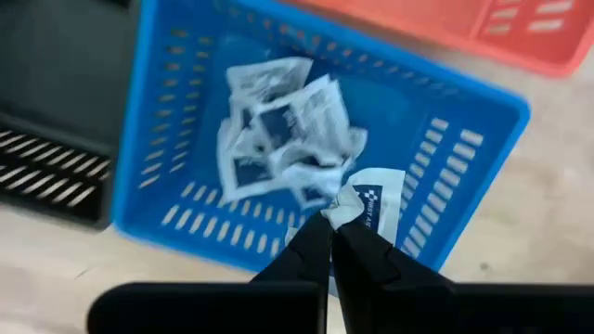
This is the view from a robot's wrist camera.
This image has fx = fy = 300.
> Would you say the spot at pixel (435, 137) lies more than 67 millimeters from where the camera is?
yes
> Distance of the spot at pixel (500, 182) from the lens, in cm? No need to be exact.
19 centimeters
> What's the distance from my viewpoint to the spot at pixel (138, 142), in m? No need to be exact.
0.12 meters
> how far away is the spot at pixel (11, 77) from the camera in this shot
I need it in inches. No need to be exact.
6 inches
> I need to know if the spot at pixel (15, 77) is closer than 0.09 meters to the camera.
no
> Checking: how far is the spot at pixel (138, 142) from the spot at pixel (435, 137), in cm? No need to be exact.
14 centimeters
